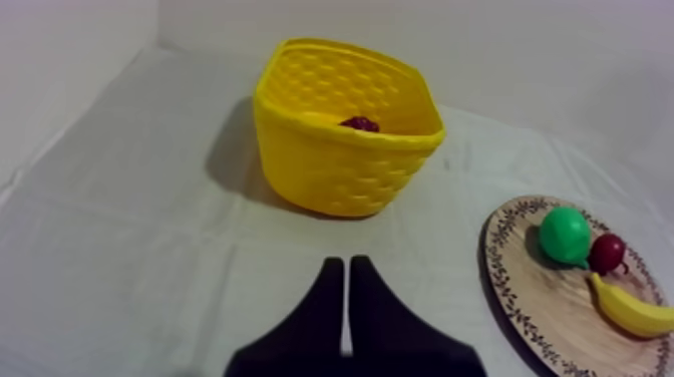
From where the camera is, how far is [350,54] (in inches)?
19.94

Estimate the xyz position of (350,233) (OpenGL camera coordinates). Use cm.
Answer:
(1.4, -4.3, -39.9)

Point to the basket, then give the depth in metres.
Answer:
[341, 160], 0.348 metres

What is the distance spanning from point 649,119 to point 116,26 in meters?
1.075

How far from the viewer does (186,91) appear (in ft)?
1.782

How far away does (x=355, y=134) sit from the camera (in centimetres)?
32.6

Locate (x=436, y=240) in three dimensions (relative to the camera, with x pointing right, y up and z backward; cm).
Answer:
(11.0, -5.4, -41.8)

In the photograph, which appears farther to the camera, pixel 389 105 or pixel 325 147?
pixel 389 105

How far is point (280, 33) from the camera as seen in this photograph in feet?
2.067

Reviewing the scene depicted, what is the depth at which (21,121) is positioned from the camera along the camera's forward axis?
13.09 inches

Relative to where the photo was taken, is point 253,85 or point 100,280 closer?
point 100,280

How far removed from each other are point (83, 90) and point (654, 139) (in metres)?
1.146

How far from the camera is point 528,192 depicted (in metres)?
0.537

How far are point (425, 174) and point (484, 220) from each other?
0.101 meters

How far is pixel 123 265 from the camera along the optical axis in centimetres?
30.2

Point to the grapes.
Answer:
(359, 125)

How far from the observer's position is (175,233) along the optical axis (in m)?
0.344

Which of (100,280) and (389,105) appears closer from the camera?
(100,280)

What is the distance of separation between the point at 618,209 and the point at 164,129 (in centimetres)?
75.5
